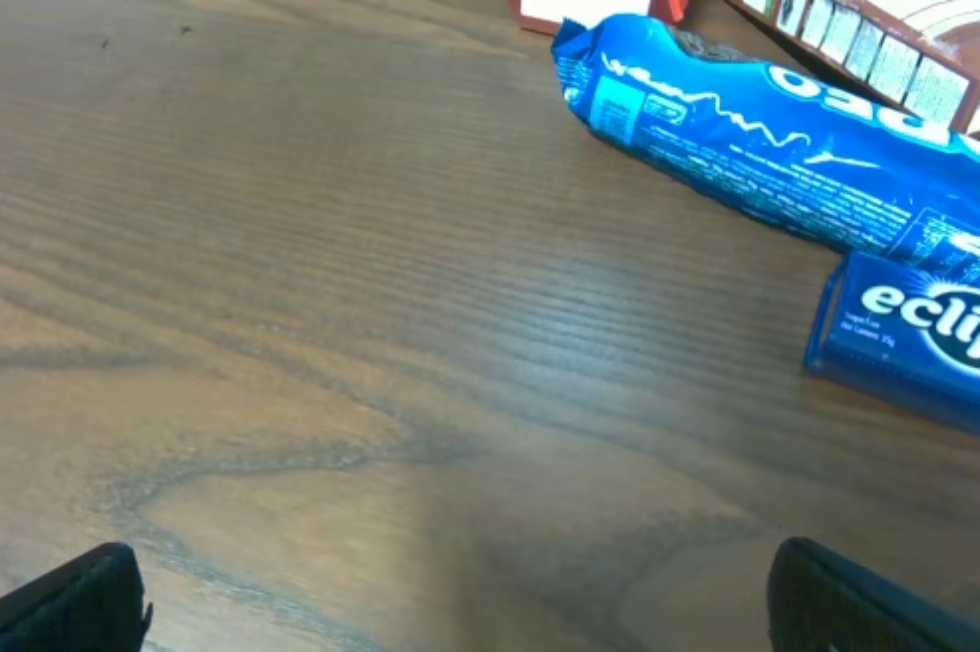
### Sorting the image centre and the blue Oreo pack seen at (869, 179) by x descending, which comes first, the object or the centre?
The object.

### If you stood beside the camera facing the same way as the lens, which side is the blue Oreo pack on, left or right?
Right.

